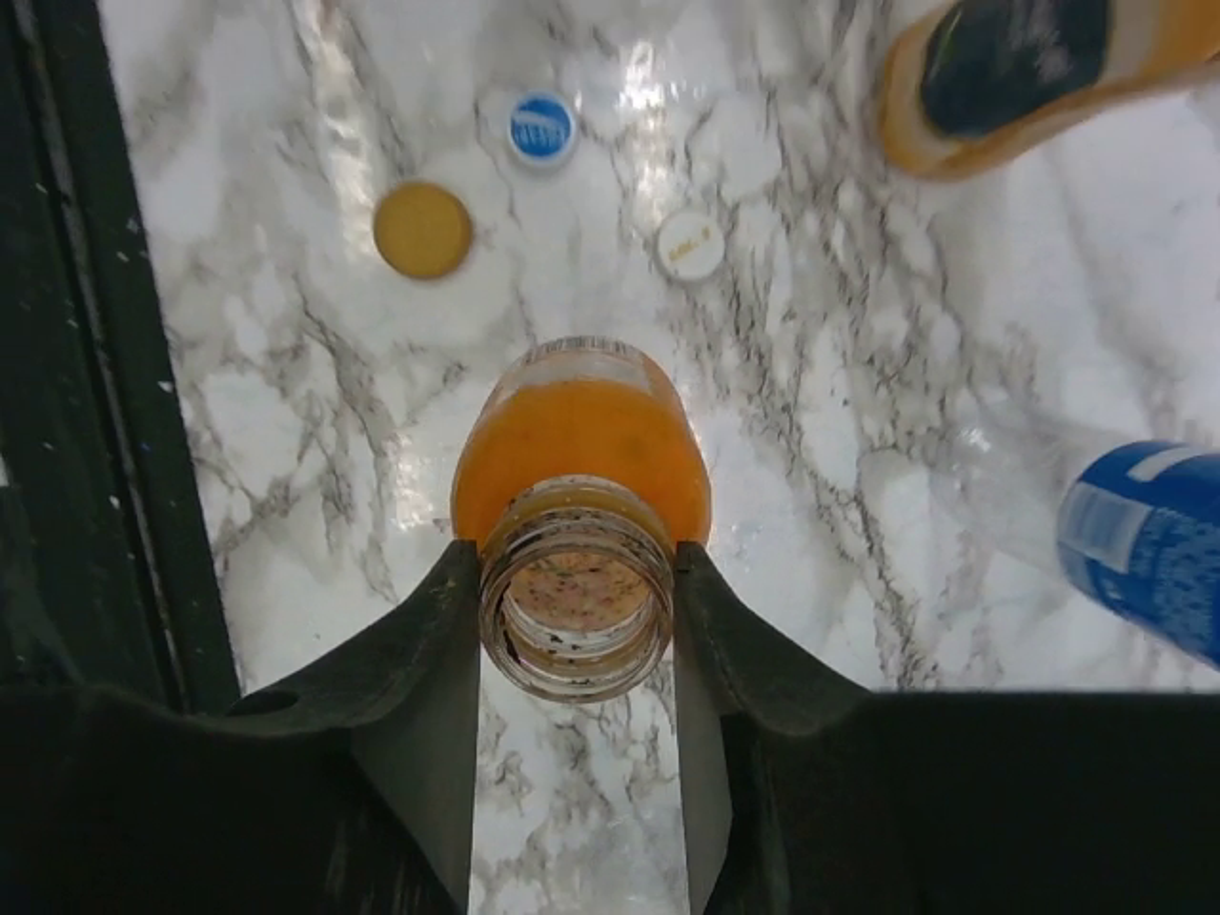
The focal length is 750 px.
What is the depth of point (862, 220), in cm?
32.7
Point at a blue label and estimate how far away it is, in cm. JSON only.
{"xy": [1137, 532], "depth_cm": 22.0}
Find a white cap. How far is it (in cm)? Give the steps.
Pixel: (689, 239)
Endpoints: (691, 210), (691, 281)
Size in the image = 281 − 210 = 71 px
True size ≈ 2.9 cm
Distance = focal length × true size ÷ size in the image = 750 × 2.9 ÷ 71 = 30.6 cm
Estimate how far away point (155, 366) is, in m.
0.339
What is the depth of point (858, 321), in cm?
33.5
